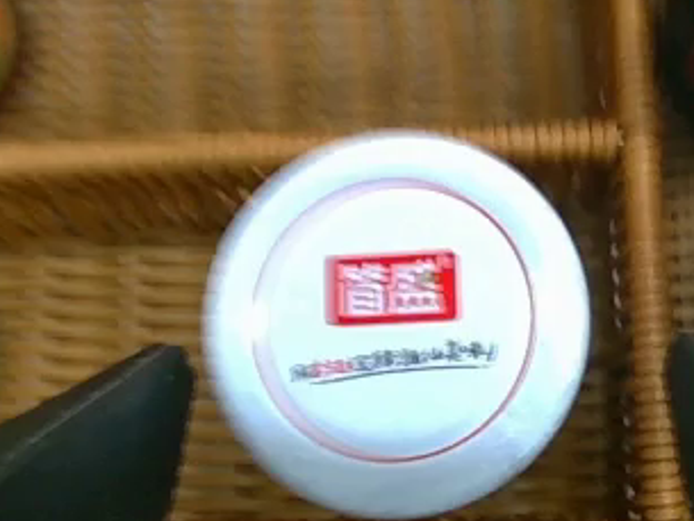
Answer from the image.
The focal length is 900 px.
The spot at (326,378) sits 141 millimetres from the camera.
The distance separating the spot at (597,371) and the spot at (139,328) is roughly 122 millimetres.
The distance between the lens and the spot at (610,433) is 216 millimetres.
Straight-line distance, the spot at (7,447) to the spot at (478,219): 74 millimetres.
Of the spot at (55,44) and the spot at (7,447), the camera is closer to the spot at (7,447).
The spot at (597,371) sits 223 millimetres from the camera.
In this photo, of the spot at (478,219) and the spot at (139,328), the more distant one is the spot at (139,328).
